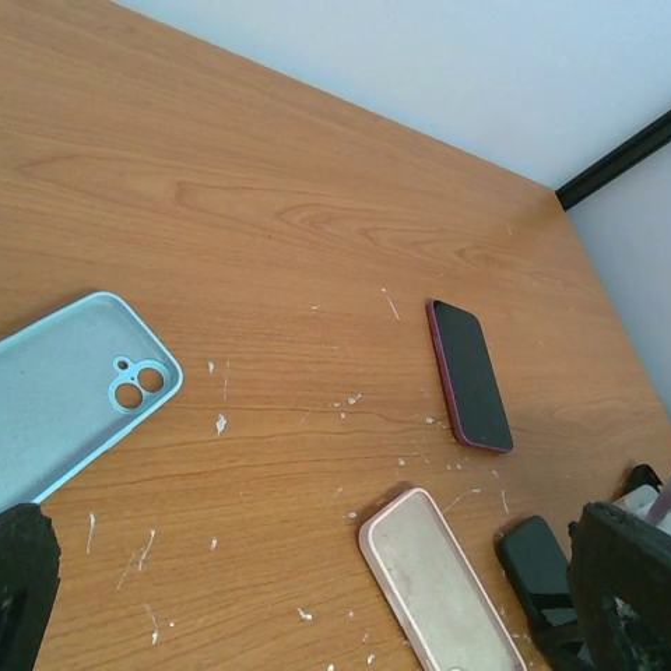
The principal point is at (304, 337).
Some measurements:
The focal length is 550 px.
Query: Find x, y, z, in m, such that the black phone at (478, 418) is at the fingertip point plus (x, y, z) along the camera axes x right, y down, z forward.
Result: (0.151, 0.036, 0.382)
